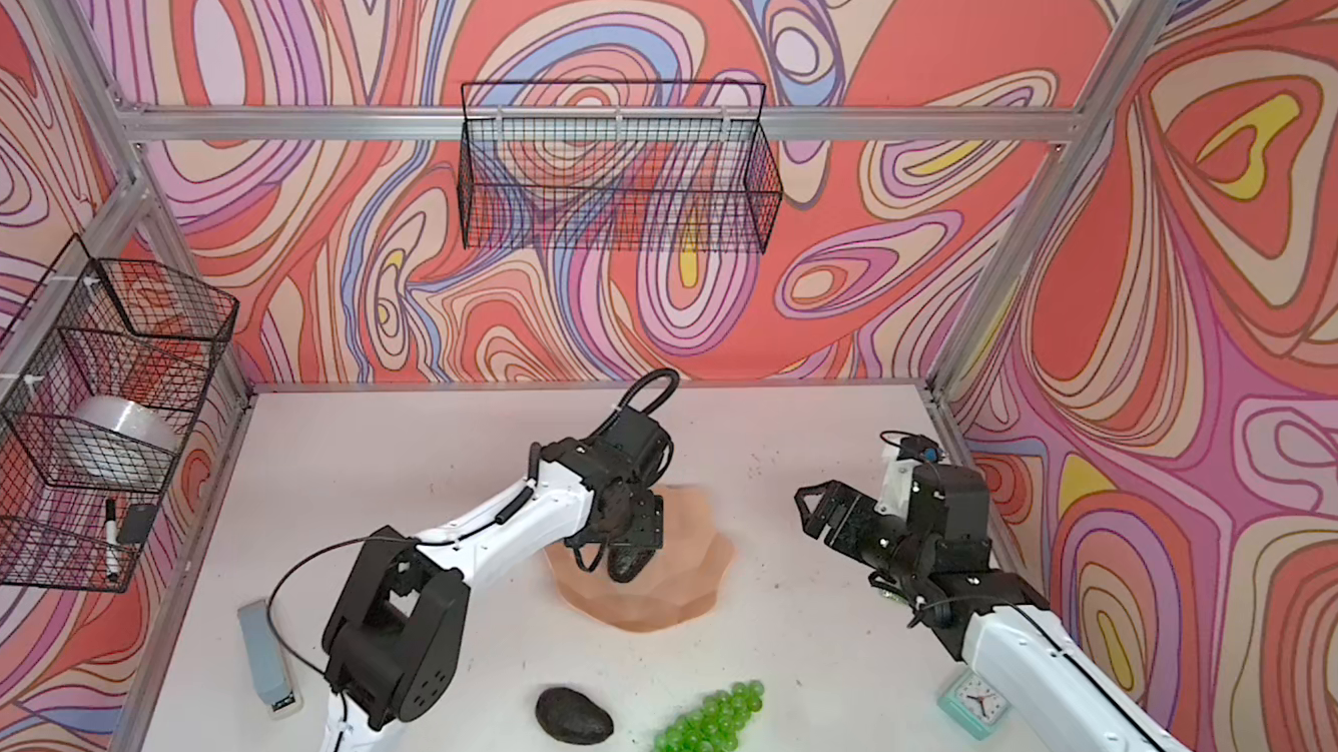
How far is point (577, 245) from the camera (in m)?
1.10
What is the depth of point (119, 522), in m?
0.75
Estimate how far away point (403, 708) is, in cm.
54.2
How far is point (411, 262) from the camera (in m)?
1.10
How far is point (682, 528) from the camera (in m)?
1.03
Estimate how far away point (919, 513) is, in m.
0.67
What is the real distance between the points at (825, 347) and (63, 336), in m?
1.08
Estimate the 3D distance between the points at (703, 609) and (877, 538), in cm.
24.8
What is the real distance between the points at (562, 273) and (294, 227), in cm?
39.4
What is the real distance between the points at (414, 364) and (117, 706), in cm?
64.9
